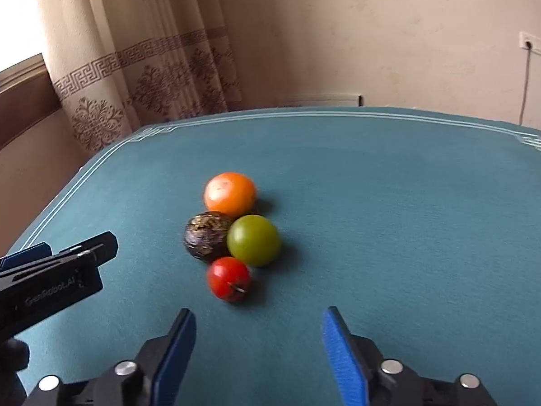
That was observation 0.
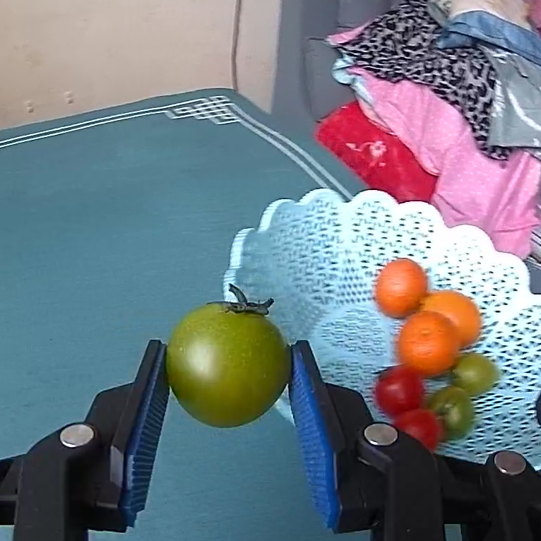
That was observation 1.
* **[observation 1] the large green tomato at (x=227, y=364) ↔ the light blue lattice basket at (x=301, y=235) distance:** 18 centimeters
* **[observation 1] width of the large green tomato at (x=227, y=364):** 3 centimeters
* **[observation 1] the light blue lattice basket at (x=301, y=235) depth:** 28 centimeters
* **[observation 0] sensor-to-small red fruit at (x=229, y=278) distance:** 16 centimeters
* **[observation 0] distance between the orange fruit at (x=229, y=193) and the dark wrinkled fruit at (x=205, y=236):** 4 centimeters
